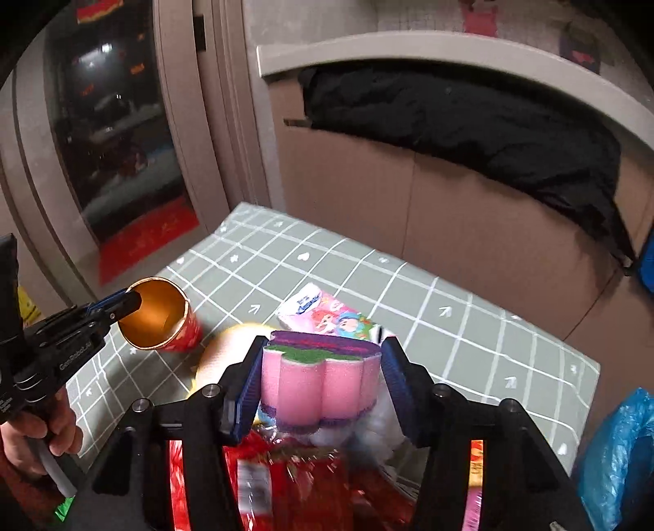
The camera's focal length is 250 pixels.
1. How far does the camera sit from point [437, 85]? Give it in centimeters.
Roughly 29.2 centimeters from the viewpoint.
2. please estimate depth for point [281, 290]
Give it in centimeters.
Its depth is about 29.9 centimeters.
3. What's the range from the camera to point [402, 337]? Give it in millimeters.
Around 240 millimeters.
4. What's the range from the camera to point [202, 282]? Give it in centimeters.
The depth is 32.2 centimeters.
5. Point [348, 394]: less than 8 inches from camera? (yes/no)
Yes
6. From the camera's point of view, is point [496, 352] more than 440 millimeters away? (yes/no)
No
